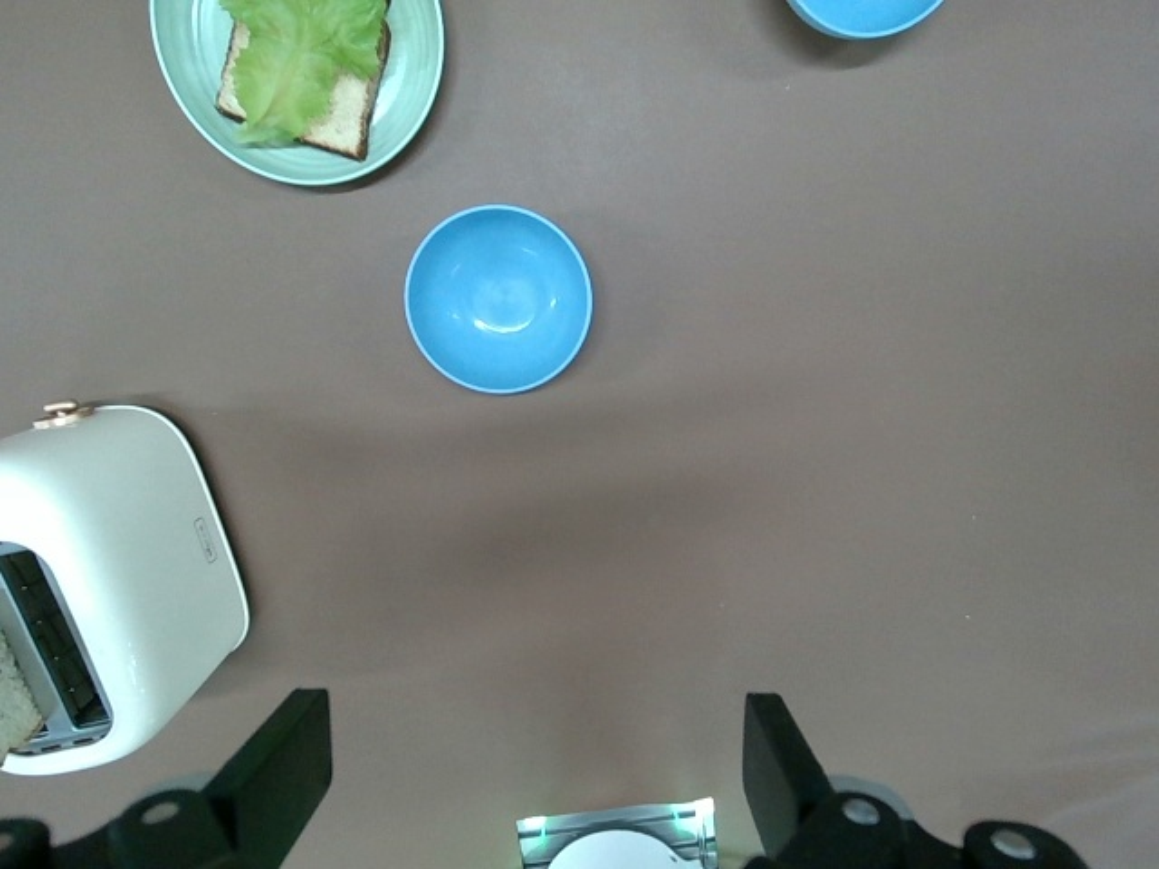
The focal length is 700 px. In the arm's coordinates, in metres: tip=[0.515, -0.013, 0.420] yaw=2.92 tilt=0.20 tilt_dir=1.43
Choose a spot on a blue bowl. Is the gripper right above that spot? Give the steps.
Blue bowl: at (497, 281)
Where the gripper would land: (563, 369)
Gap right in the image ≈ -0.049 m
Gap up in the image ≈ 0.071 m
Image right, in the arm's axes = (cos(yaw), sin(yaw)) = (cos(2.92), sin(2.92)) = (-0.976, 0.220)
Image up, in the arm's axes = (-sin(yaw), cos(yaw)) = (-0.220, -0.976)
Move = gap right × image right + gap up × image up = -0.049 × (-0.976, 0.220) + 0.071 × (-0.220, -0.976) = (0.032, -0.080) m
Target = tip + move = (0.515, -0.013) + (0.032, -0.080) = (0.547, -0.093) m
Distance to move = √(0.032² + (-0.080)²) = 0.086 m
Lined up (within 0.02 m)? 0.086 ≥ 0.02, so no
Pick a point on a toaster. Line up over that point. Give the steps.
Toaster: at (122, 596)
Where the gripper would land: (563, 369)
Gap right in the image ≈ -0.294 m
Gap up in the image ≈ -0.119 m
Image right, in the arm's axes = (cos(yaw), sin(yaw)) = (cos(2.92), sin(2.92)) = (-0.976, 0.220)
Image up, in the arm's axes = (-sin(yaw), cos(yaw)) = (-0.220, -0.976)
Move = gap right × image right + gap up × image up = -0.294 × (-0.976, 0.220) + (-0.119) × (-0.220, -0.976) = (0.313, 0.051) m
Target = tip + move = (0.515, -0.013) + (0.313, 0.051) = (0.828, 0.038) m
Distance to move = √(0.313² + 0.051²) = 0.317 m
Lined up to begin with (within 0.02 m)? 0.317 ≥ 0.02, so no
